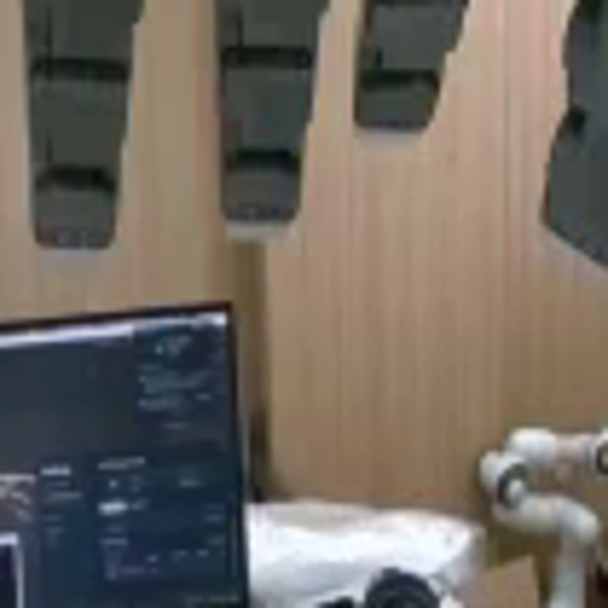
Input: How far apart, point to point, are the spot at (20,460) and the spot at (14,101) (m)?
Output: 1.795 metres
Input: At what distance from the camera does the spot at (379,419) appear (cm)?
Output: 273.3 centimetres
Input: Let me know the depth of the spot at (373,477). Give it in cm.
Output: 273.6 centimetres
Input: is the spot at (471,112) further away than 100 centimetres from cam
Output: yes
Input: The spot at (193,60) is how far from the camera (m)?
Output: 2.731 metres
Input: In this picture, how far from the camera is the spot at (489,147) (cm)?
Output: 282.4 centimetres
